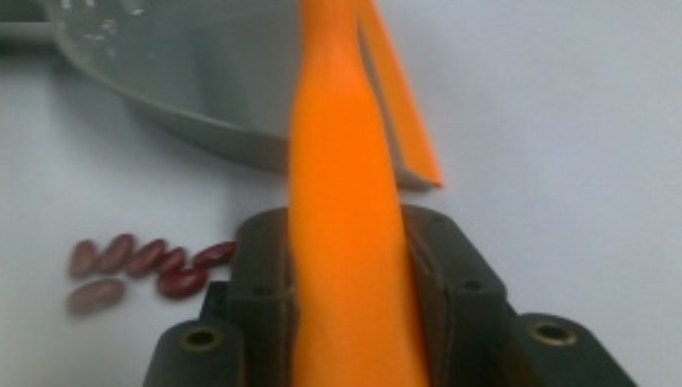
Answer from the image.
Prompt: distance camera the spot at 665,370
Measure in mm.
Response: 166mm

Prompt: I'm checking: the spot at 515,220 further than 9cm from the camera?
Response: Yes

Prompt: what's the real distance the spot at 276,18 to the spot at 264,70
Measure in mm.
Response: 45mm

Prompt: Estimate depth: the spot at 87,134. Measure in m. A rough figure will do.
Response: 0.20m

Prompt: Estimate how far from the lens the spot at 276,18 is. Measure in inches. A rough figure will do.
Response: 11in

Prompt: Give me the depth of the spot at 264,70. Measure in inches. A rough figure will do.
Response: 10in

